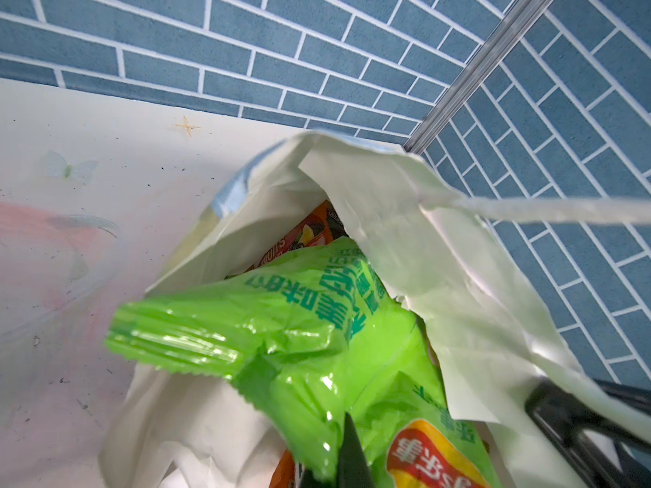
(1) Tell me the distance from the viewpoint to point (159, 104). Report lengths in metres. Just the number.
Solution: 0.403
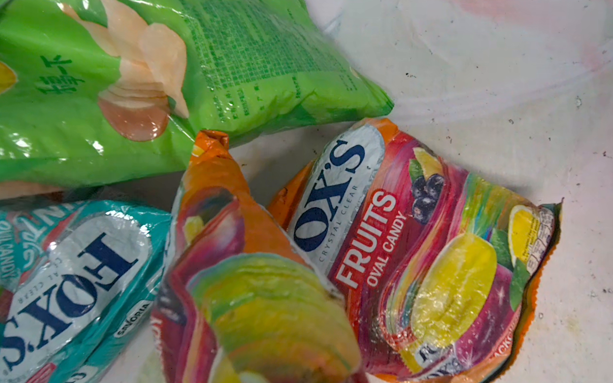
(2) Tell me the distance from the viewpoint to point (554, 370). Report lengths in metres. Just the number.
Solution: 0.155
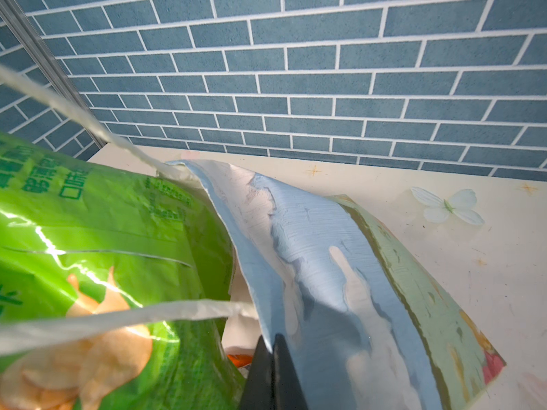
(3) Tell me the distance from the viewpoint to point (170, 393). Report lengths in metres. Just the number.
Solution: 0.087
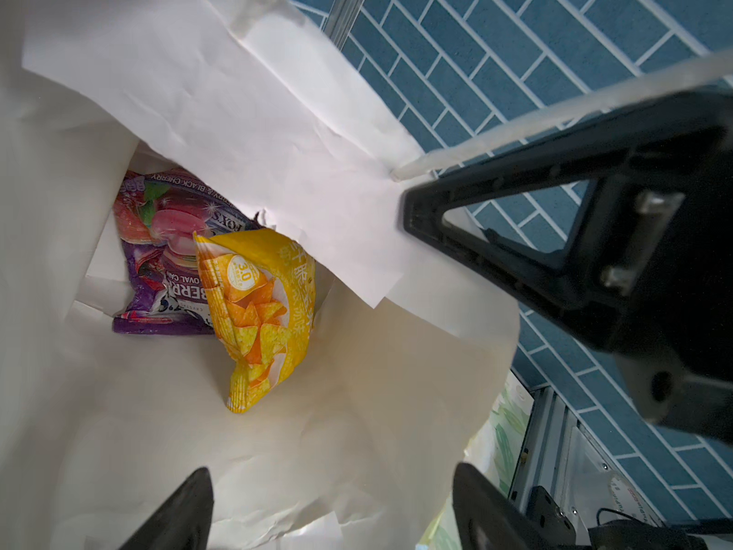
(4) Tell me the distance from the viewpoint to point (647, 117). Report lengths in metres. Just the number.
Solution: 0.088
